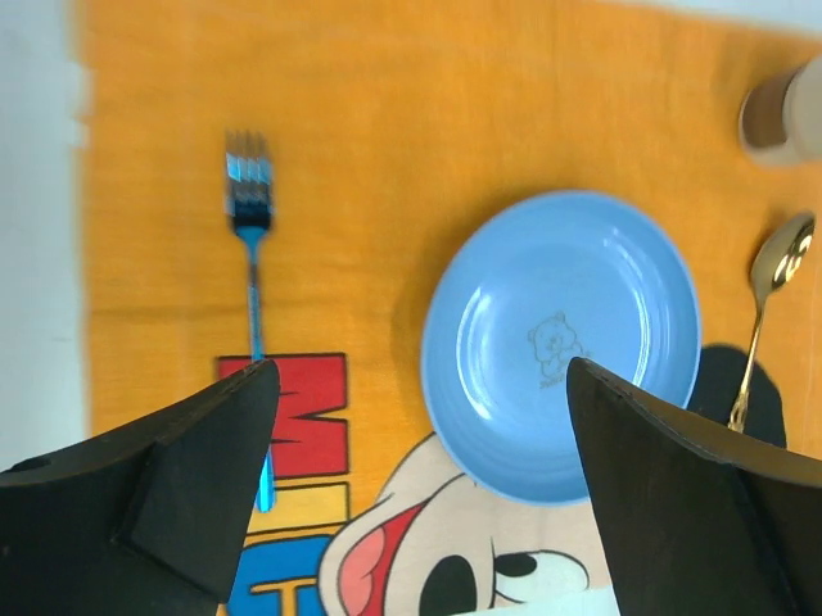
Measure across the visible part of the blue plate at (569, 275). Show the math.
Physical size ≈ 19.8 cm
Edge pixels: (446, 446), (666, 238)
Apparent size = √((666 - 446)² + (446 - 238)²) = 303 px
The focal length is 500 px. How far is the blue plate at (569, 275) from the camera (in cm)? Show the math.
Depth = focal length · physical size / apparent size = 500 · 19.8 / 303 = 32.7 cm
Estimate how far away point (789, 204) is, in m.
0.391
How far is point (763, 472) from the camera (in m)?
0.066
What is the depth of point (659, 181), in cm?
35.4
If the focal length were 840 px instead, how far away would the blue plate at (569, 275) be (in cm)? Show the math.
Depth = focal length · physical size / apparent size = 840 · 19.8 / 303 = 54.9 cm
